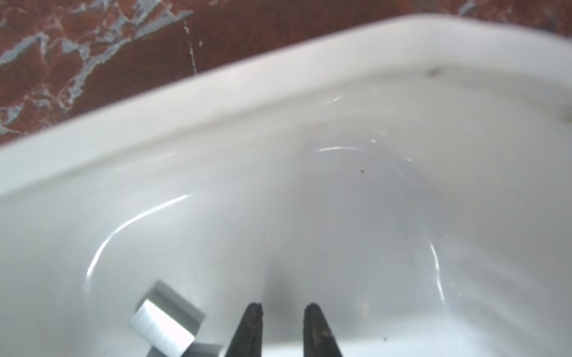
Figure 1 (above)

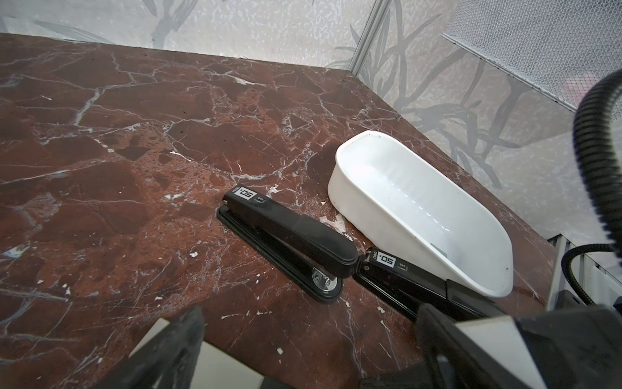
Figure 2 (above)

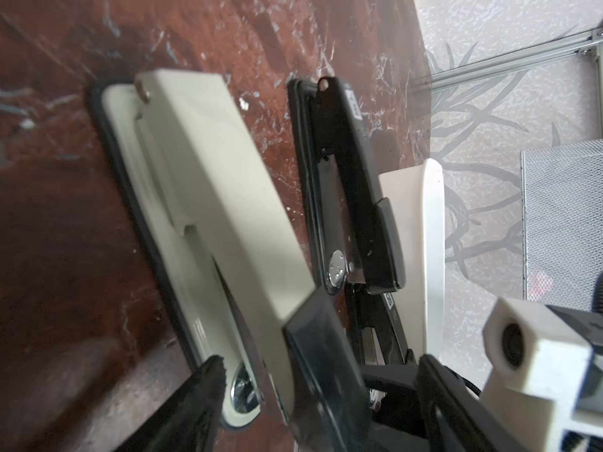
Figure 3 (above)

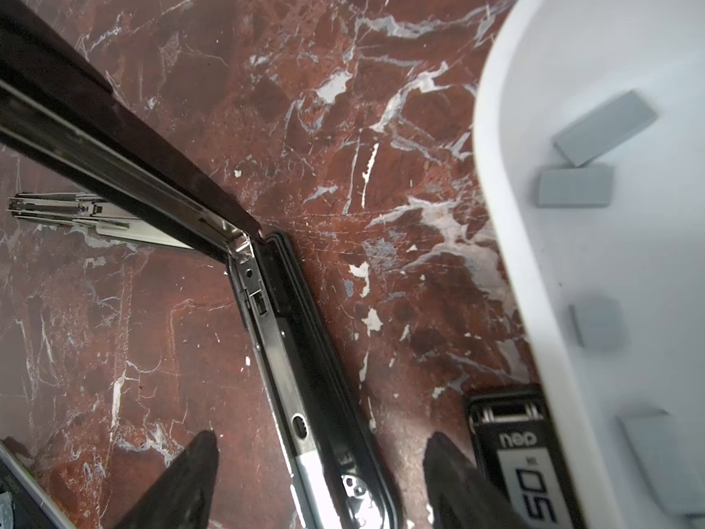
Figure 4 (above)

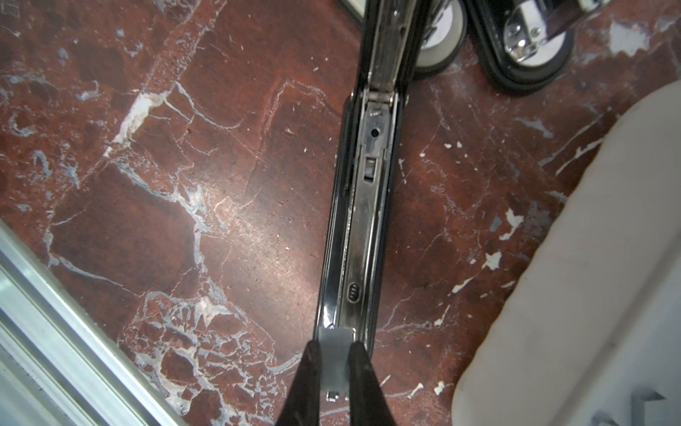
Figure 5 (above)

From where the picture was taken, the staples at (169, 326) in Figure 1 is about 10 cm away.
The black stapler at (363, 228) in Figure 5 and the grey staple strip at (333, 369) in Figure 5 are 6 cm apart.
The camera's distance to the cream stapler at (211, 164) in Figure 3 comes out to 8 cm.
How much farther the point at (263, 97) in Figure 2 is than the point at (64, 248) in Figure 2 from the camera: 26 cm.
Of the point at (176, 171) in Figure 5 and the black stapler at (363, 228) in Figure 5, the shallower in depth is the black stapler at (363, 228) in Figure 5.
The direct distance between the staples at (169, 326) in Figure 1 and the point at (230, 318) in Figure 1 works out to 2 cm.
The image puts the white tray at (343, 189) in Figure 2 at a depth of 28 cm.
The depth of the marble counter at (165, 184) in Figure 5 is 15 cm.
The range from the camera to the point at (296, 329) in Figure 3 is 9 cm.
